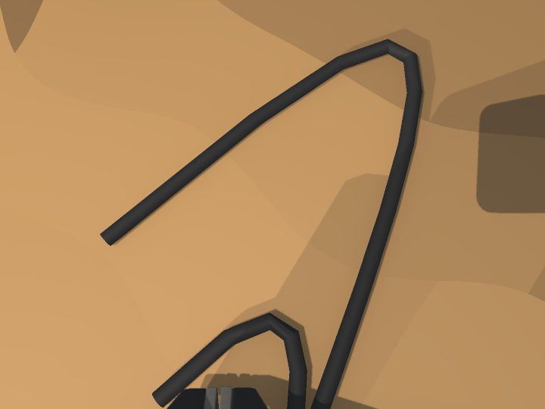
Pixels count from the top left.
Q1. Give me the difference in range between point column 348, row 67 and point column 12, row 361, the first being farther. Answer in centimeters. Return JSON.
A1. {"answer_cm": 2.4}

Q2. how far is point column 466, row 176 from point column 348, row 67 in real life
Answer in centimeters. Return JSON.
A2. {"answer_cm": 4.7}

Q3. Say how far point column 18, row 237 is from point column 12, row 361. Answer in centimeters. Return JSON.
A3. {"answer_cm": 3.3}

